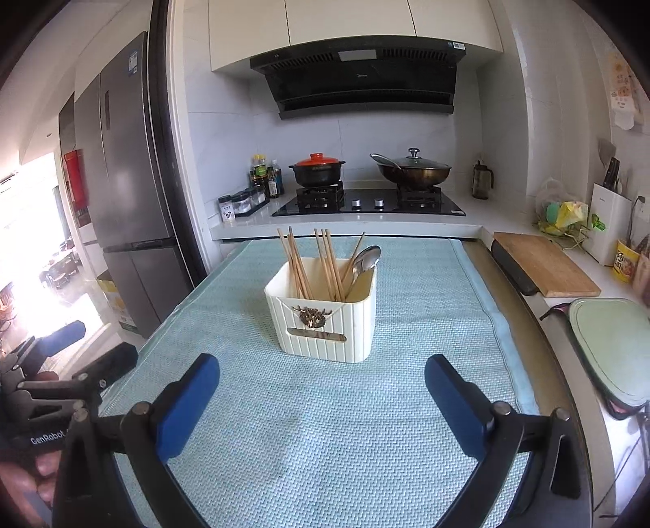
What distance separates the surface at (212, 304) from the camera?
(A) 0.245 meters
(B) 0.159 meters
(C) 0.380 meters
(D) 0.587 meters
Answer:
D
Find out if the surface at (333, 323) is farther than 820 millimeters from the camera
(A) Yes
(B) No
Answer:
B
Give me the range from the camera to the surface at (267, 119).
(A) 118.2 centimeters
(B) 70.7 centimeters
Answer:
A
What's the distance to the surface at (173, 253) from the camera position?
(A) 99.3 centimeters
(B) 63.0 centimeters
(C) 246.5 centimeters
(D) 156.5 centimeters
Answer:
A
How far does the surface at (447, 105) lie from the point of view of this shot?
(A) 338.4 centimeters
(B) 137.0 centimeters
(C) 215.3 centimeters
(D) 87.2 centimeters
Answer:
D
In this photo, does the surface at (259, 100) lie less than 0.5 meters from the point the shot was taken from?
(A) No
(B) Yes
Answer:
A
